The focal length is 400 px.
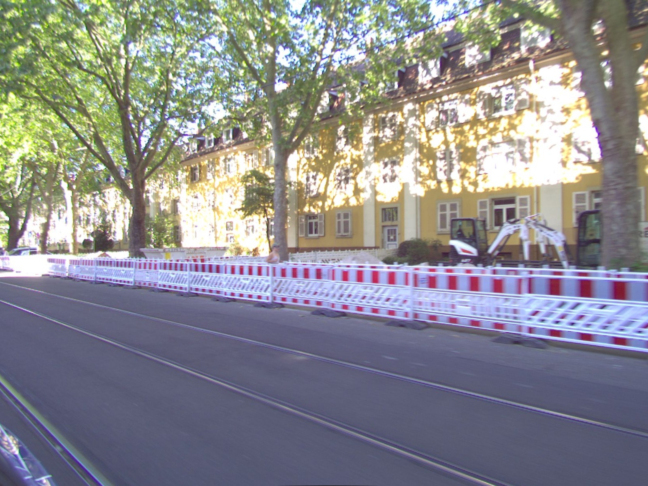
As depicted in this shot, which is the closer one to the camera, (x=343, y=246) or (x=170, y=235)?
(x=343, y=246)

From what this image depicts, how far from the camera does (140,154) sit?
81.0ft

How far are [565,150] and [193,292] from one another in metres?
17.5

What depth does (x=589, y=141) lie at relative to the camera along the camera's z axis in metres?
18.2

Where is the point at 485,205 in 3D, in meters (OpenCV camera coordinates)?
(8.56, -1.96, 21.27)

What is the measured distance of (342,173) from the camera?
28.0 meters

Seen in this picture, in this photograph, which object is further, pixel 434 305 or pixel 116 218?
pixel 116 218

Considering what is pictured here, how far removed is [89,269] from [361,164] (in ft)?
55.2

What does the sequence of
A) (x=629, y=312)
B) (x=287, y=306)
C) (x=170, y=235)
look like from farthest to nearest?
(x=170, y=235), (x=287, y=306), (x=629, y=312)

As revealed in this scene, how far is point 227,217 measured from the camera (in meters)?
37.5

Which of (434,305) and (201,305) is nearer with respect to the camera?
(434,305)

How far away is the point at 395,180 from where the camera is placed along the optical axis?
25118 millimetres

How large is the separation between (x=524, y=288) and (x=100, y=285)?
705 inches

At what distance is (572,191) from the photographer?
1859 centimetres

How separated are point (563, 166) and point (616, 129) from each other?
1207cm

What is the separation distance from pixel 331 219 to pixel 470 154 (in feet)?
34.7

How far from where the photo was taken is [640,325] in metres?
6.21

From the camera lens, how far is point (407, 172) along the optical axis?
79.9ft

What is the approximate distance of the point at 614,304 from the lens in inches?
269

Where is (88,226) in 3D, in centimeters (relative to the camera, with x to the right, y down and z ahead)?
(-3603, -248, 6252)

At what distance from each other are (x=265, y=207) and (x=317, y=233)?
4266 millimetres

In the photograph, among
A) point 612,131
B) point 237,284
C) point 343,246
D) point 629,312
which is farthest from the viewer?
point 343,246

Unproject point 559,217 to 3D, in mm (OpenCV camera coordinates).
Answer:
(11164, -1180, 18903)
